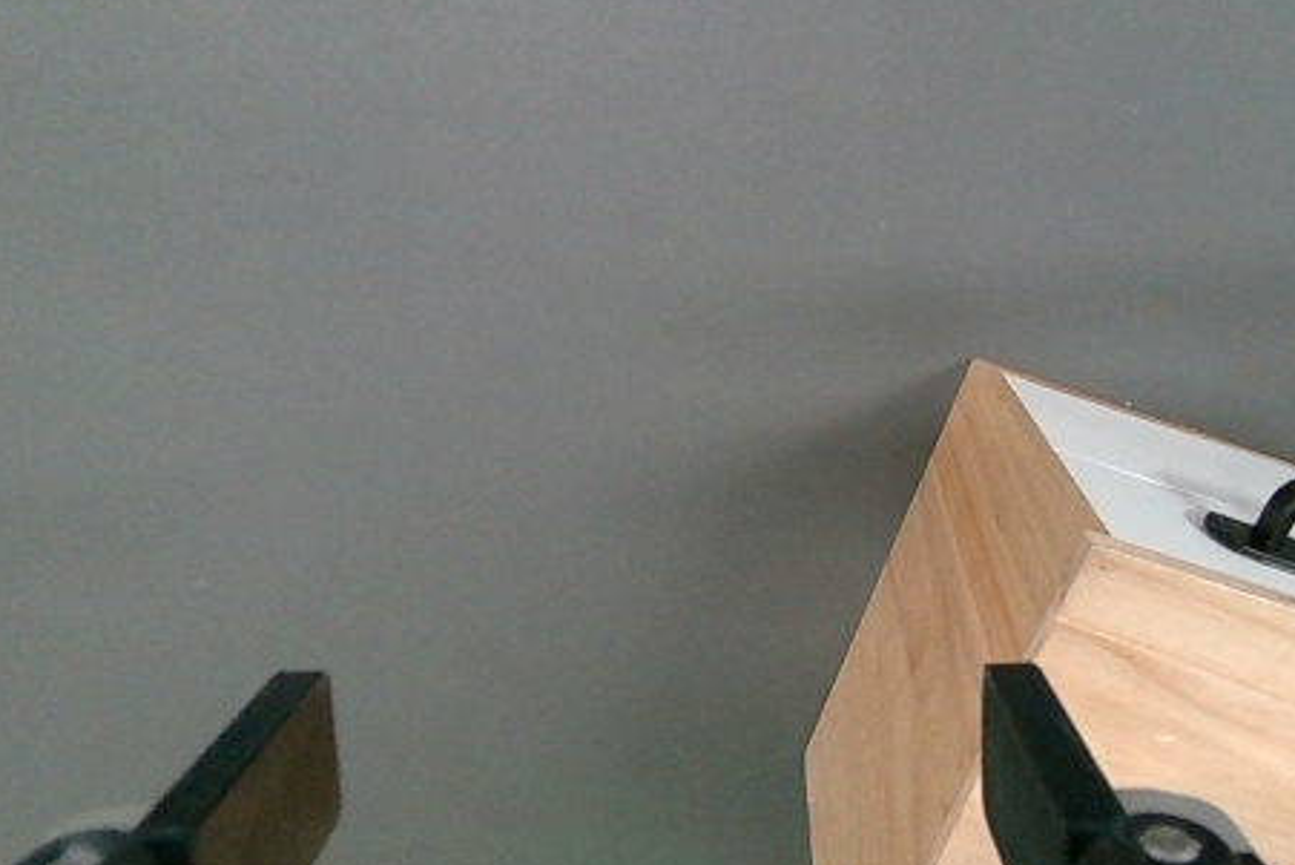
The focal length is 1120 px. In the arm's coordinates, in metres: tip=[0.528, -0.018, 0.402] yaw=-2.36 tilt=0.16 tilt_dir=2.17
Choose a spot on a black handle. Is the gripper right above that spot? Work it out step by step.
Black handle: at (1270, 538)
Spot straight below the gripper: (734, 246)
Gap right in the image: about 0.208 m
Gap up in the image: about -0.086 m
Image right, in the arm's axes = (cos(yaw), sin(yaw)) = (cos(-2.36), sin(-2.36)) = (-0.710, -0.704)
Image up, in the arm's axes = (-sin(yaw), cos(yaw)) = (0.704, -0.710)
Move = gap right * image right + gap up * image up = 0.208 * (-0.710, -0.704) + (-0.086) * (0.704, -0.710) = (-0.208, -0.085) m
Target = tip + move = (0.528, -0.018) + (-0.208, -0.085) = (0.320, -0.103) m
Length of the move = sqrt((-0.208)^2 + (-0.085)^2) = 0.225 m
Lined up (within 0.02 m)? 0.225 >= 0.02, so no
